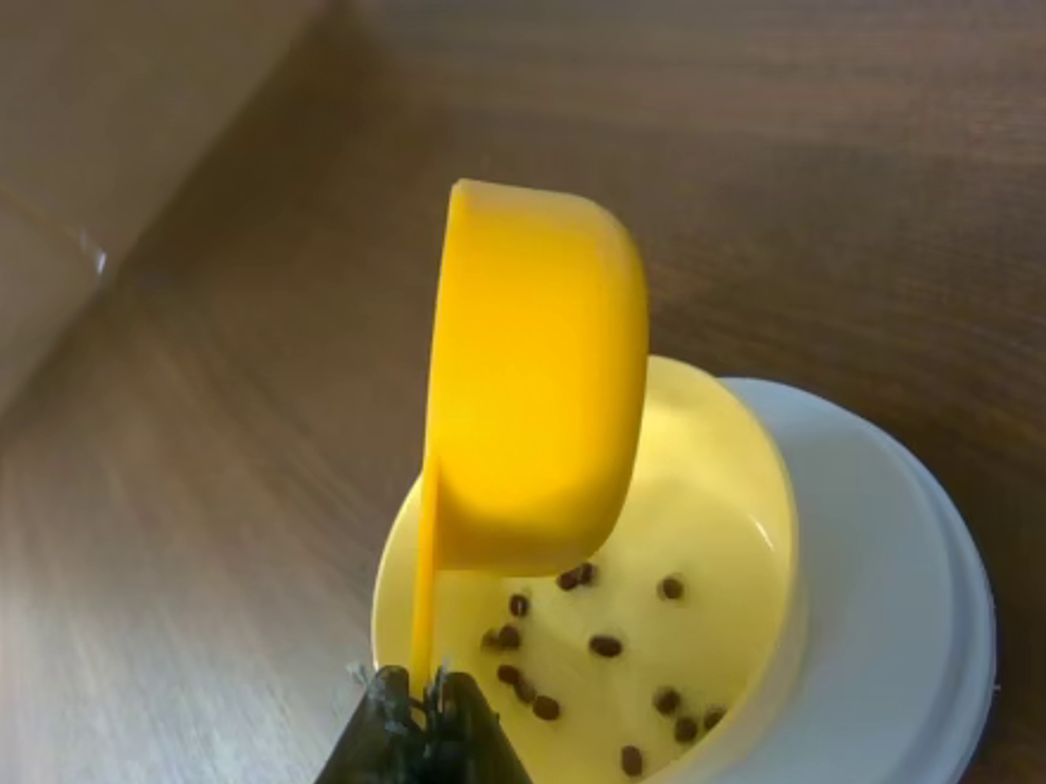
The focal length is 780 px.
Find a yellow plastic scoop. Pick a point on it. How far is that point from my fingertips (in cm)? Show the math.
Where the fingertips would meet: at (433, 709), depth ≈ 9.5 cm
Yellow plastic scoop: at (540, 336), depth ≈ 11.0 cm
Ahead = object depth − fingertip depth = 11.0 − 9.5 = 1.5 cm
Right of the fingertips ≈ 1.5 cm
Down from the fingertips ≈ -4.8 cm
Distance = √(ahead² + right² + down²) = √(1.5² + 1.5² + (-4.8)²) = 5.2 cm
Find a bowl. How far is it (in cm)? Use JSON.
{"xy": [704, 533], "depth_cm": 21.7}
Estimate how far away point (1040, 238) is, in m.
0.245
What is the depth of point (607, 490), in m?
0.111
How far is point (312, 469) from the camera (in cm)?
43.3
